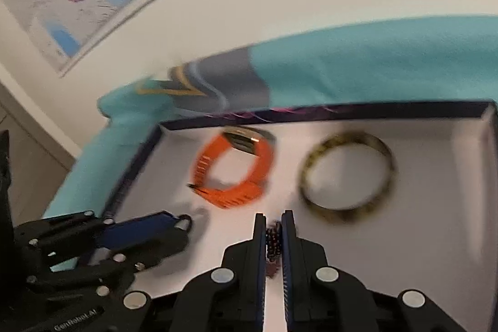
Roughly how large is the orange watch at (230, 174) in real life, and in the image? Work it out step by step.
Physical span ≈ 6.0 cm
Opposite edges: (220, 207), (244, 128)
Apparent span = √((244 − 220)² + (207 − 128)²) = 83 px
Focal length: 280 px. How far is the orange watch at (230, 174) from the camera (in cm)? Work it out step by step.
Distance from the camera = focal length × physical span / apparent span = 280 × 6.0 / 83 = 20.2 cm
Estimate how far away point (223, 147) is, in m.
0.235
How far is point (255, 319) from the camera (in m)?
0.062
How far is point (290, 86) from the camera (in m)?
0.262
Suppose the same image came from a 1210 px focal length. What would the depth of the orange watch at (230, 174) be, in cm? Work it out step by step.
Distance from the camera = focal length × physical span / apparent span = 1210 × 6.0 / 83 = 87.5 cm
